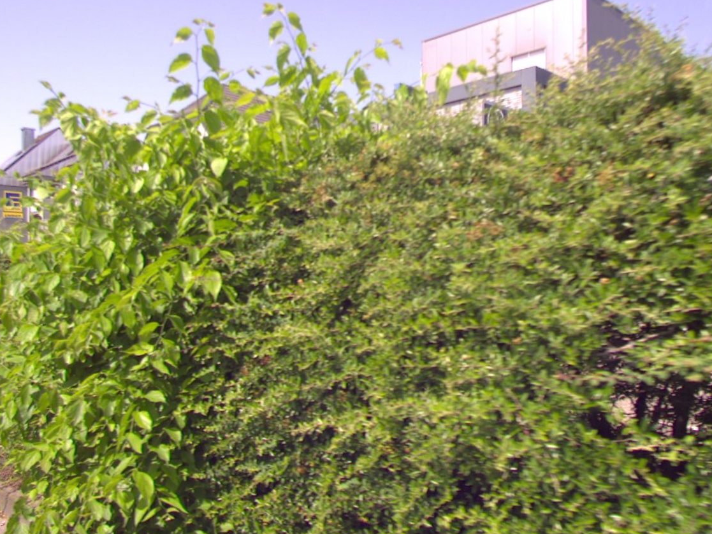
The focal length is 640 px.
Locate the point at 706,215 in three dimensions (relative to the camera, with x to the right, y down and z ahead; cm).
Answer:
(77, -11, 136)

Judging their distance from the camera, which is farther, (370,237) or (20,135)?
(20,135)

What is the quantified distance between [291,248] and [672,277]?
1.42m

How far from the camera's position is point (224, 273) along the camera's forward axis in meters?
2.50

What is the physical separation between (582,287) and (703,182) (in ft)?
1.21

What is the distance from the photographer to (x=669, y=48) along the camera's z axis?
2.00m

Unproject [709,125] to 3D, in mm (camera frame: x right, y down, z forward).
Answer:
(859, -336, 1512)

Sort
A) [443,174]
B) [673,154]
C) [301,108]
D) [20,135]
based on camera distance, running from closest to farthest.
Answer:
[673,154] → [443,174] → [301,108] → [20,135]

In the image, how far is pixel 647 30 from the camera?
2205mm

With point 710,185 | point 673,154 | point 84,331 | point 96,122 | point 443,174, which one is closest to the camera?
point 710,185

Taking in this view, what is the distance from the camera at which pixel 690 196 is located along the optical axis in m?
1.39

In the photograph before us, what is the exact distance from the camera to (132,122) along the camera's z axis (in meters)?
2.55

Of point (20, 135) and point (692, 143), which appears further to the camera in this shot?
point (20, 135)

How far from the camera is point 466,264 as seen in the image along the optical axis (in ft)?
5.82

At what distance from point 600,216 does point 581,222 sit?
56mm

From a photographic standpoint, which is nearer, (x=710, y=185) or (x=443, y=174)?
(x=710, y=185)

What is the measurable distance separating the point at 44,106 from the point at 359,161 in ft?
78.5

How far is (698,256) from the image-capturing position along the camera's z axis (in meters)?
1.34

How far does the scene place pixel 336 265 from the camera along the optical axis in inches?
88.9

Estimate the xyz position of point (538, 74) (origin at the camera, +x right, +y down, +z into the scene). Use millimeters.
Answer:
(695, -713, 2384)

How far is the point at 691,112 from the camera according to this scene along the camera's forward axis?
158 cm

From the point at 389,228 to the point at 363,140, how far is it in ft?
76.9

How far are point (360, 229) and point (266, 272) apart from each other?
0.43 m
